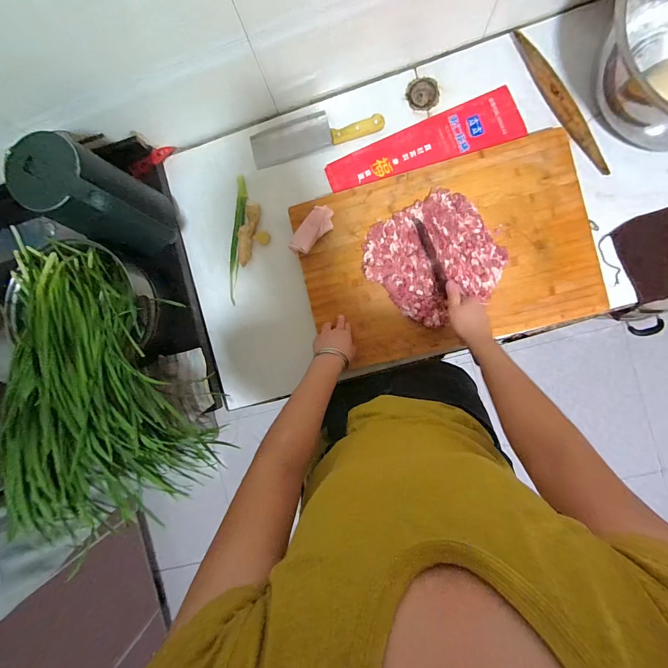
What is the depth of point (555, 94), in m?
0.623
